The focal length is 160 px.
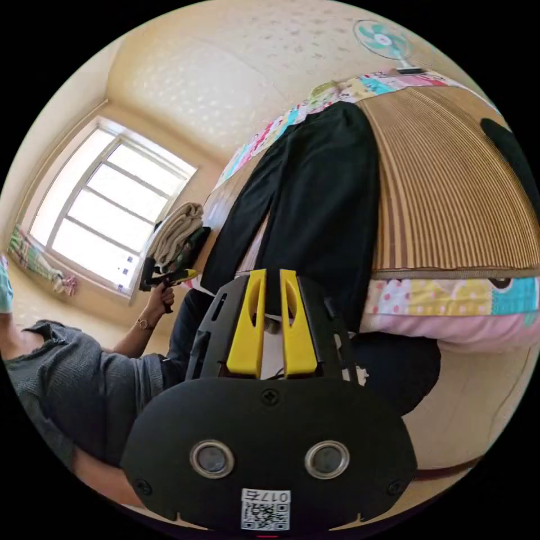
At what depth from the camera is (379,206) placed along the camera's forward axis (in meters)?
0.270

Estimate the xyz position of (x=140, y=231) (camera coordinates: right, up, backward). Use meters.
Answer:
(-1.900, 0.627, -1.786)

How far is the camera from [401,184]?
0.237m

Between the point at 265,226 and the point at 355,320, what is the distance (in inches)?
15.77

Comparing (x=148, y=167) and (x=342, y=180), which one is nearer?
(x=342, y=180)

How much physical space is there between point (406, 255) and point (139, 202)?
9.439ft

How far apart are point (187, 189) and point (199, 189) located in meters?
0.204

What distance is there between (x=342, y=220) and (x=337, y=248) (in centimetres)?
6.8

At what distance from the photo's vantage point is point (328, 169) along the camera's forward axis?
40.4 centimetres

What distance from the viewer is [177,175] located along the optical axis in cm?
203.4

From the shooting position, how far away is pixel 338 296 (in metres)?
0.266

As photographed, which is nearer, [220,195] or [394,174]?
[394,174]

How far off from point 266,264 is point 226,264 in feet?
0.806

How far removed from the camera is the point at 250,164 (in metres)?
1.043

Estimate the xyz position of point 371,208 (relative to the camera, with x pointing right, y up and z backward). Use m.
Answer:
(0.205, 0.136, -0.270)

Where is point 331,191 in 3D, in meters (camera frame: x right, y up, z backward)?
(0.154, 0.215, -0.361)

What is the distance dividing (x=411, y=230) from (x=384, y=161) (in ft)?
0.766

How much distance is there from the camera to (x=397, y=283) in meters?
0.204

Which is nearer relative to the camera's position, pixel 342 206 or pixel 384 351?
pixel 384 351

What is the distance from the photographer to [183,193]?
198.4 centimetres

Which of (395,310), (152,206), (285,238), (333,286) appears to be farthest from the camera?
(152,206)

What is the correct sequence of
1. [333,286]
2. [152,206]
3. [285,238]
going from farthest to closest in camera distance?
1. [152,206]
2. [285,238]
3. [333,286]

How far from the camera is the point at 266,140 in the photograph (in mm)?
1099
